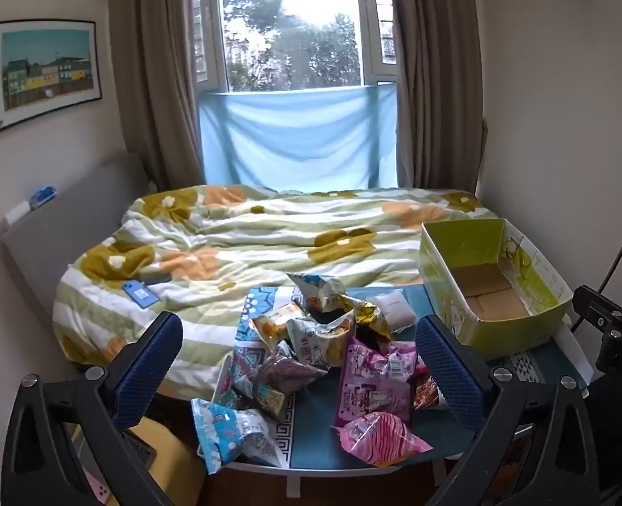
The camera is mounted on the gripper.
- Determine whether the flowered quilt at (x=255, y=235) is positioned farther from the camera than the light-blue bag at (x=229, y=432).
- Yes
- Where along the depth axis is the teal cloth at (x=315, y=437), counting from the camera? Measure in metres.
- Depth: 0.339 m.
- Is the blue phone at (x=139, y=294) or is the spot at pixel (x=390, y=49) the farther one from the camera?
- The spot at pixel (x=390, y=49) is deeper.
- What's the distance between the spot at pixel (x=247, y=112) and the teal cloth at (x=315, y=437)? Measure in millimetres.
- Around 1616 mm.
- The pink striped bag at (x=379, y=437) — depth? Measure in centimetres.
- It's 26.8 cm away.
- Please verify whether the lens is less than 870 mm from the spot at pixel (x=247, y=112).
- No
